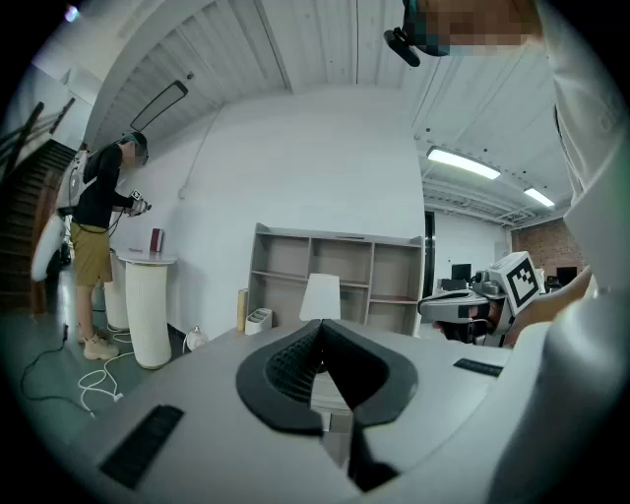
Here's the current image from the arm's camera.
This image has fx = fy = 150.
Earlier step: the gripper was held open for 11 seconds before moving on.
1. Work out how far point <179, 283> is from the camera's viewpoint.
1004 millimeters
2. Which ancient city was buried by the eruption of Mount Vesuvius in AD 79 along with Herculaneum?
Pompeii was buried by the eruption.
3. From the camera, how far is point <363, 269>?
829 millimeters
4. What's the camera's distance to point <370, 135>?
920 millimeters
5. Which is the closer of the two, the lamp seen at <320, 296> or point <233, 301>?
the lamp seen at <320, 296>
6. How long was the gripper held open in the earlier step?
11 seconds
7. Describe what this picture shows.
A fisheye view from a dark gripper over a grey tabletop in a white-walled room, with a person in a black top and tan shorts standing at the left and an open shelf unit in the background.
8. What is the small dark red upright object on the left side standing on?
A white pedestal table
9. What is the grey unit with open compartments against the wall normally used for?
Storing or displaying things
